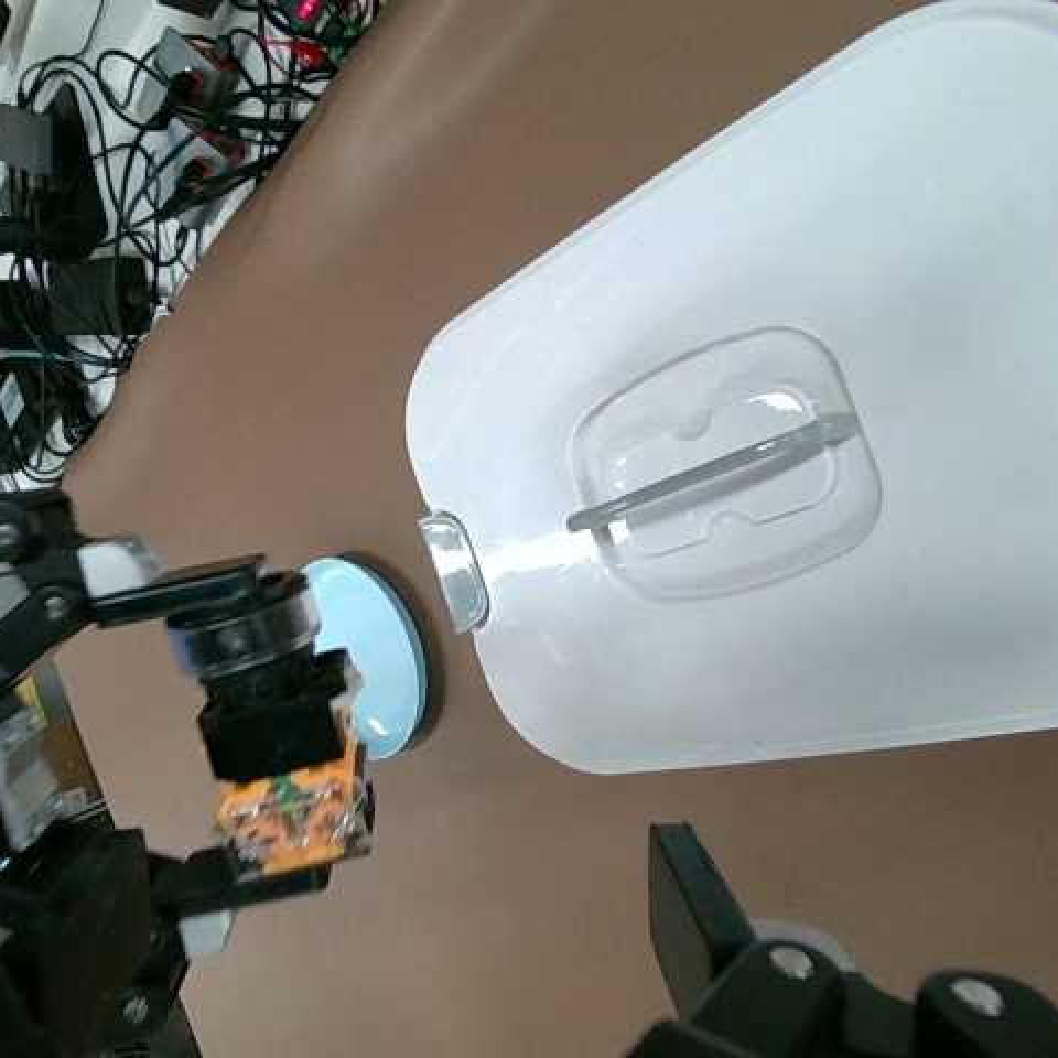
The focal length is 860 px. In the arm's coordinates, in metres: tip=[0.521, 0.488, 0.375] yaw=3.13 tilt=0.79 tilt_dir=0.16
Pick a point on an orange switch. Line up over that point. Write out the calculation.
Orange switch: pixel (296, 818)
Spot straight below the gripper: (838, 588)
Error right in the picture ≈ -0.057 m
Error up in the picture ≈ -0.026 m
Picture right, in the arm's axes = (cos(yaw), sin(yaw)) = (cos(3.13), sin(3.13)) = (-1.000, 0.012)
Picture up, in the arm's axes = (-sin(yaw), cos(yaw)) = (-0.012, -1.000)
Move = error right × picture right + error up × picture up = -0.057 × (-1.000, 0.012) + (-0.026) × (-0.012, -1.000) = (0.057, 0.025) m
Goal = tip + move = (0.521, 0.488) + (0.057, 0.025) = (0.578, 0.513) m
Length of the move = √(0.057² + 0.025²) = 0.062 m
Lined up already (within 0.02 m)? 0.062 ≥ 0.02, so no
